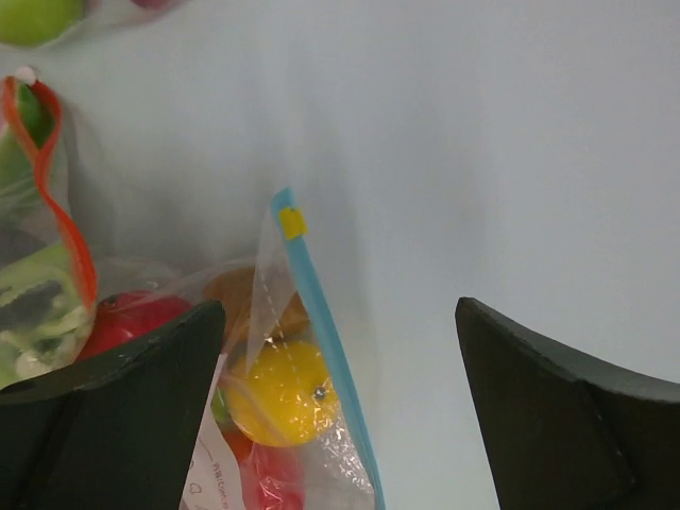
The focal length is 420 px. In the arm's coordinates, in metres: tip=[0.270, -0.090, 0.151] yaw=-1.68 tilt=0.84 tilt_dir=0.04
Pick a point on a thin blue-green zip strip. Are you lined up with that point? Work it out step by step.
Thin blue-green zip strip: at (319, 318)
Spot straight below the gripper: (365, 270)
Offset right in the image: about -0.013 m
Offset up in the image: about -0.013 m
Image right, in the arm's axes = (cos(yaw), sin(yaw)) = (cos(-1.68), sin(-1.68)) = (-0.109, -0.994)
Image up, in the arm's axes = (-sin(yaw), cos(yaw)) = (0.994, -0.109)
Move = offset right * image right + offset up * image up = -0.013 * (-0.109, -0.994) + (-0.013) * (0.994, -0.109) = (-0.012, 0.014) m
Goal = tip + move = (0.270, -0.090) + (-0.012, 0.014) = (0.258, -0.076) m
Distance to move = sqrt((-0.012)^2 + 0.014^2) = 0.018 m
Lined up (within 0.02 m)? 0.018 < 0.02, so yes
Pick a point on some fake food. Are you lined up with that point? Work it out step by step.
Fake food: at (282, 395)
Spot straight below the gripper: (365, 270)
Offset right in the image: about -0.039 m
Offset up in the image: about -0.061 m
Image right, in the arm's axes = (cos(yaw), sin(yaw)) = (cos(-1.68), sin(-1.68)) = (-0.109, -0.994)
Image up, in the arm's axes = (-sin(yaw), cos(yaw)) = (0.994, -0.109)
Move = offset right * image right + offset up * image up = -0.039 * (-0.109, -0.994) + (-0.061) * (0.994, -0.109) = (-0.056, 0.045) m
Goal = tip + move = (0.270, -0.090) + (-0.056, 0.045) = (0.214, -0.045) m
Distance to move = sqrt((-0.056)^2 + 0.045^2) = 0.072 m
Lined up (within 0.02 m)? 0.072 >= 0.02, so no
